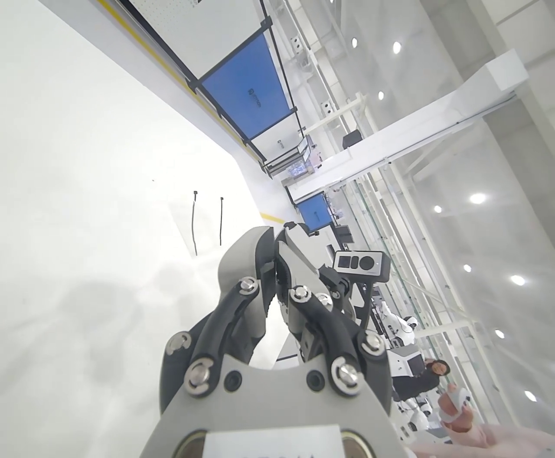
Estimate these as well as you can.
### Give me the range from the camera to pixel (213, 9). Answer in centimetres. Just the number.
128.8

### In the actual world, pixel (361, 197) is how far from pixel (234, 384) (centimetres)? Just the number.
491.3

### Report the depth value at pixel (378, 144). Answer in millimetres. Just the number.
2948

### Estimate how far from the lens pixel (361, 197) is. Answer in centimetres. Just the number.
442.1

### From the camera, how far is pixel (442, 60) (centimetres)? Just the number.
264.7

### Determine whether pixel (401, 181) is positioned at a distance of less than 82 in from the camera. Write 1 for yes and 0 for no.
0

